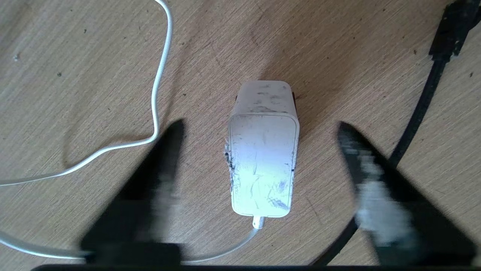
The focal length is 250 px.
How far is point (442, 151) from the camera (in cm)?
15.0
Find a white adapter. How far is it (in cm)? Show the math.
Position in the image: (261, 147)
Endpoints: (225, 150), (295, 157)
Apparent size = sqrt((295 - 225)**2 + (157 - 150)**2) = 70 px
Actual size ~ 2.9 cm
Distance = focal length * actual size / apparent size = 250 * 2.9 / 70 = 10.4 cm
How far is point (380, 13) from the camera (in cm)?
13.9
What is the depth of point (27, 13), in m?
0.163
